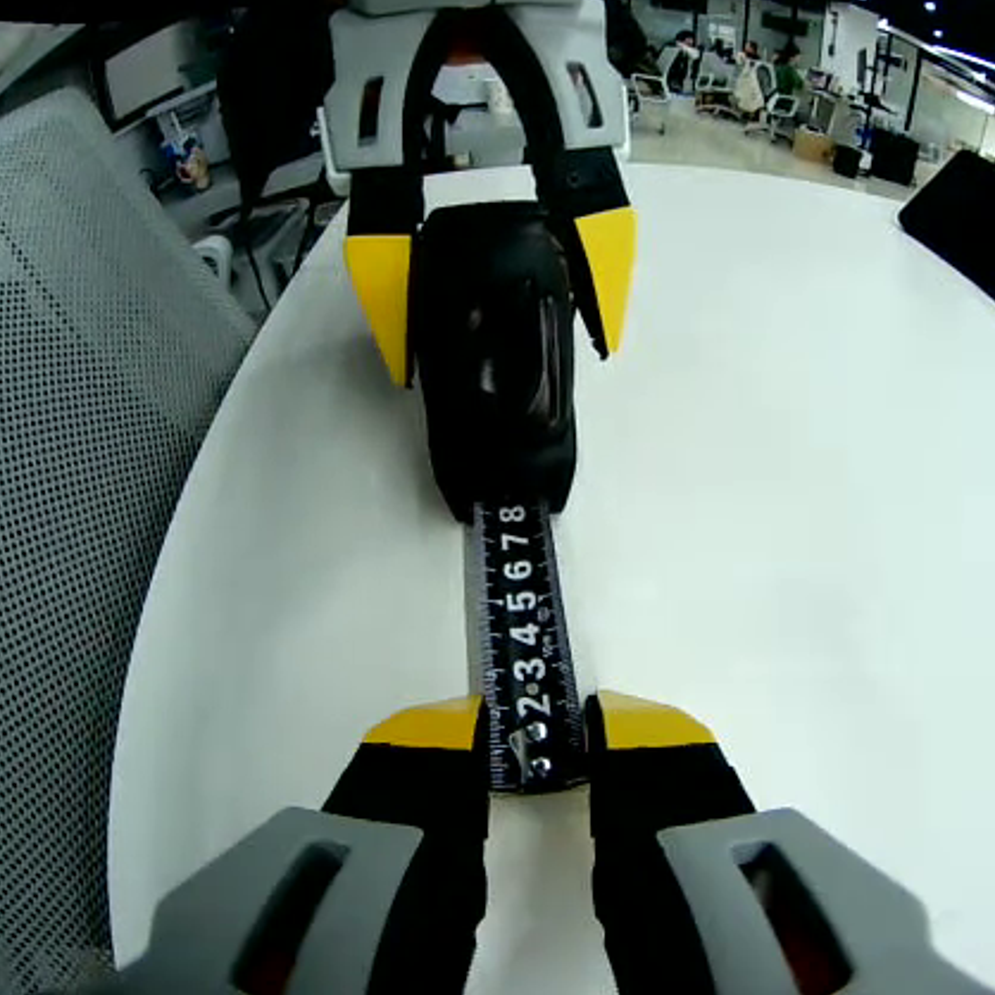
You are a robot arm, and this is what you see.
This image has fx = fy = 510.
Input: Is the tape measure more than 6 centimeters wide, edge to edge?
Output: no
Input: Give me the depth of the tape measure.
Output: 13.0 centimeters
